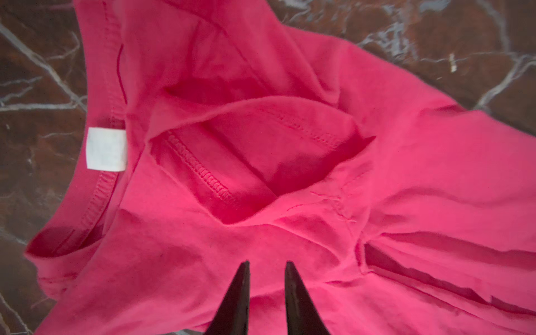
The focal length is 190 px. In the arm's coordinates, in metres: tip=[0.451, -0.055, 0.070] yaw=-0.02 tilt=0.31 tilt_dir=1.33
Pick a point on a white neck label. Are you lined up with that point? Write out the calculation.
White neck label: pixel (107, 149)
Where the gripper would land: (260, 229)
Offset right in the picture ≈ -0.100 m
Offset up in the picture ≈ 0.056 m
Picture right, in the arm's axes = (cos(yaw), sin(yaw)) = (cos(-0.02), sin(-0.02)) = (1.000, -0.020)
Picture up, in the arm's axes = (-sin(yaw), cos(yaw)) = (0.020, 1.000)
Move = offset right × picture right + offset up × picture up = -0.100 × (1.000, -0.020) + 0.056 × (0.020, 1.000) = (-0.099, 0.058) m
Target = tip + move = (0.451, -0.055) + (-0.099, 0.058) = (0.352, 0.003) m
Distance to move = √((-0.099)² + 0.058²) = 0.115 m
Lined up (within 0.02 m)? 0.115 ≥ 0.02, so no
